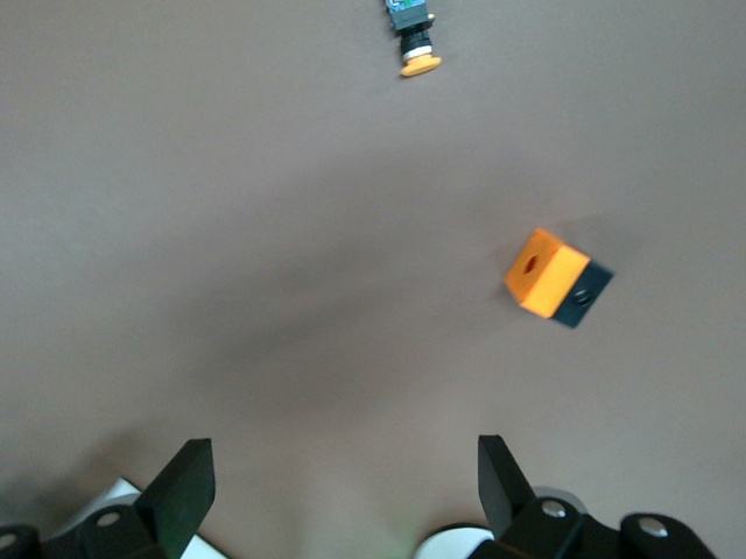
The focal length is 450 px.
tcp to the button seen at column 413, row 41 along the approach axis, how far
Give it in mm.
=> 278
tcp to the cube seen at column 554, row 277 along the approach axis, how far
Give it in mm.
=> 285
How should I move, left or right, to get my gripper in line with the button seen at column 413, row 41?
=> right
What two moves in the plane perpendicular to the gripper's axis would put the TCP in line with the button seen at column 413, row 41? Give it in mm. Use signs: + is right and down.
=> 48, -250
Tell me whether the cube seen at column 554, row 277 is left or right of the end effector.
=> right
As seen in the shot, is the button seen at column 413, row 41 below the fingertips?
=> no
